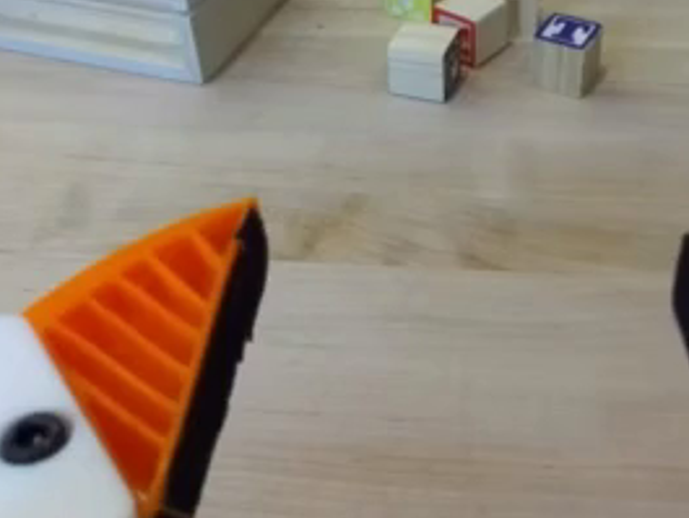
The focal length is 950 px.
**how far apart the point at column 269, row 22 and the point at column 531, row 303
A: 17.8cm B: 26.4cm**
B

**how far apart the point at column 638, row 84 and the point at column 305, row 22
A: 19.7cm B: 9.3cm C: 4.4cm D: 41.8cm**
A

**how far apart the point at column 365, row 63 and the point at column 227, row 451
A: 13.2cm B: 25.0cm C: 3.6cm D: 6.9cm**
B

**I want to know how far the point at column 373, row 188 is from the camera.
A: 20.4cm B: 44.4cm C: 9.4cm**
B

**the depth at the point at column 531, row 303?
A: 38.4cm B: 24.8cm**
A

**How far from the camera would you say the point at column 305, row 22 is?
A: 90.6cm B: 34.2cm C: 55.6cm**
C

**the point at column 269, row 22 or the point at column 227, row 451 nearer to camera
A: the point at column 227, row 451 B: the point at column 269, row 22**
A

**Less than 20cm between the lens and the point at column 638, row 84?
A: No B: Yes**
A

